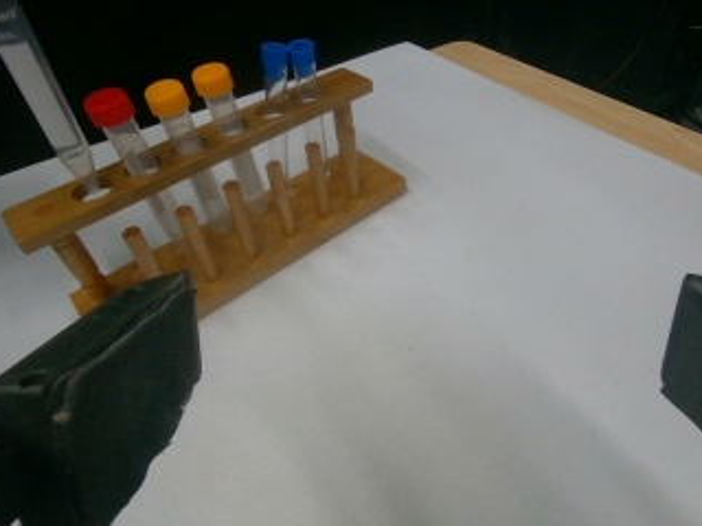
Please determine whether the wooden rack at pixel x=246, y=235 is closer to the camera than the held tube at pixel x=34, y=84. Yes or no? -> No
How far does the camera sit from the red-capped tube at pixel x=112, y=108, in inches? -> 9.6in
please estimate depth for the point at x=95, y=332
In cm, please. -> 6.8cm
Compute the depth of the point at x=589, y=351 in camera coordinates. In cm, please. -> 26.2cm
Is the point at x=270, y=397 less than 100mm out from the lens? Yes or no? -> No
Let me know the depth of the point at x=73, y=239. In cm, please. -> 27.6cm
